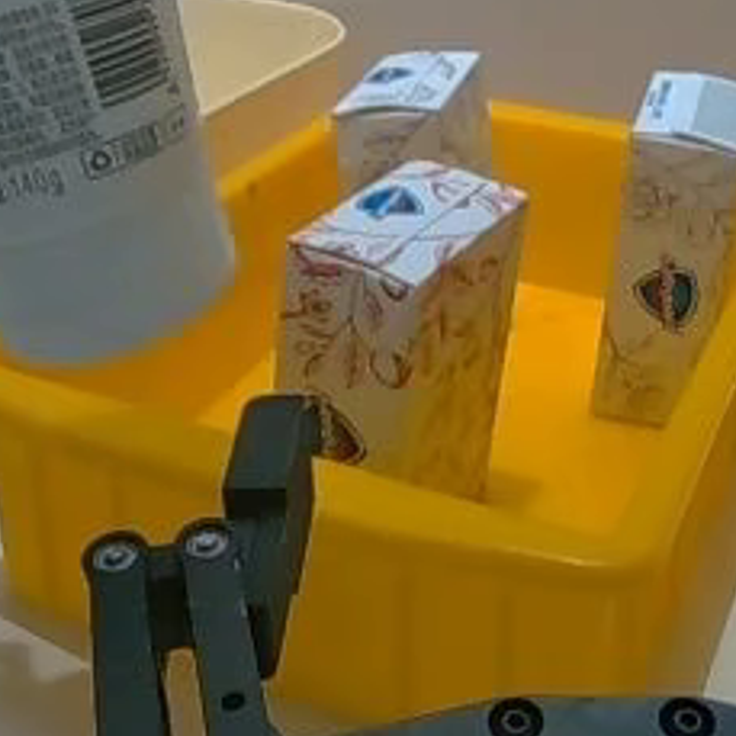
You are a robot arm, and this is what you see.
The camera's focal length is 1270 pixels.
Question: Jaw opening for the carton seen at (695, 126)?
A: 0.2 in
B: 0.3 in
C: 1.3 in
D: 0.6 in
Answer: C: 1.3 in

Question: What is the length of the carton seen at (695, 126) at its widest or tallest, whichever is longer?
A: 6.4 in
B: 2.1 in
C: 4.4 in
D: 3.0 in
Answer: C: 4.4 in

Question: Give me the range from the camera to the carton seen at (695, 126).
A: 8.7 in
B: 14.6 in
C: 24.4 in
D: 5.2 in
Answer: B: 14.6 in

